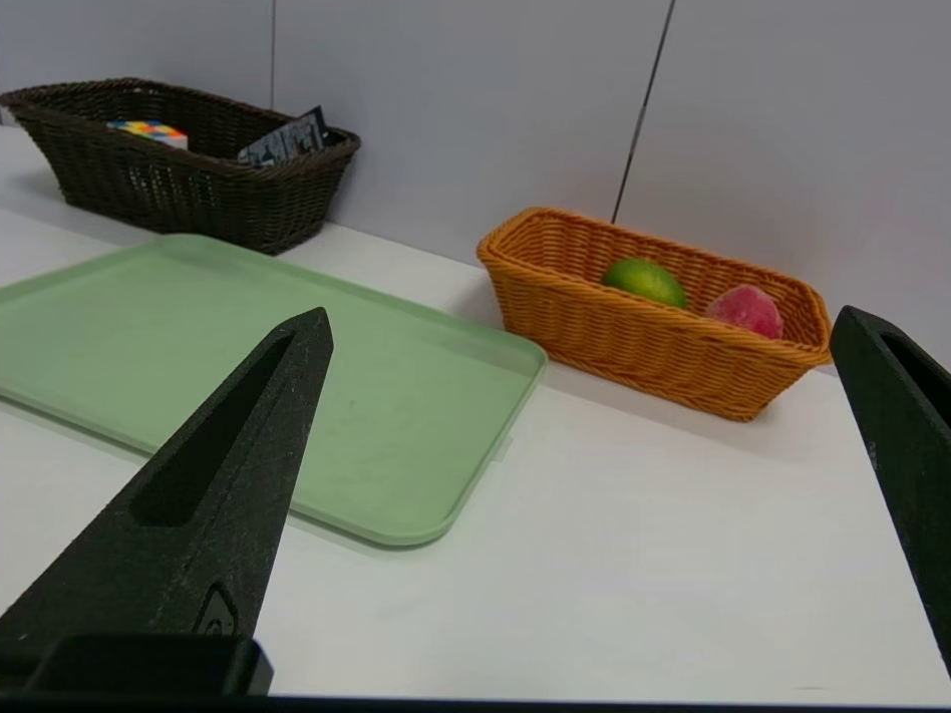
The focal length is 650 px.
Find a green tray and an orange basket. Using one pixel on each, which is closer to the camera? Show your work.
Green tray: at (104, 340), depth ≈ 45.3 cm
Orange basket: at (649, 345), depth ≈ 51.5 cm
Depths: 45.3 < 51.5
Answer: green tray
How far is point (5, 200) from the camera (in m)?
0.62
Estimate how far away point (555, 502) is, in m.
0.40
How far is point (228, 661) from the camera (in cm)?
5.6
